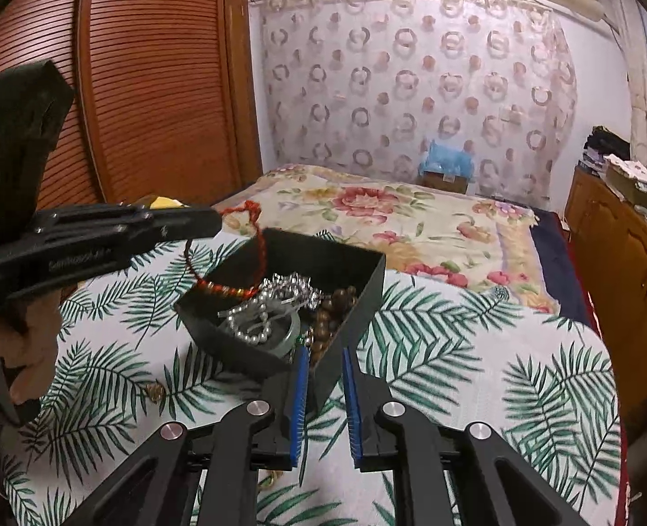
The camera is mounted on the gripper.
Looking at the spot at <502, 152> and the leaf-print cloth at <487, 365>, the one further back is the spot at <502, 152>.
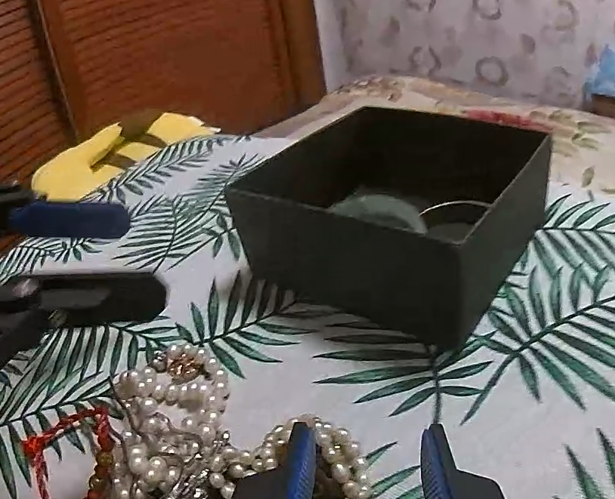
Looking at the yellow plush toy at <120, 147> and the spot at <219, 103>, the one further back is the spot at <219, 103>.
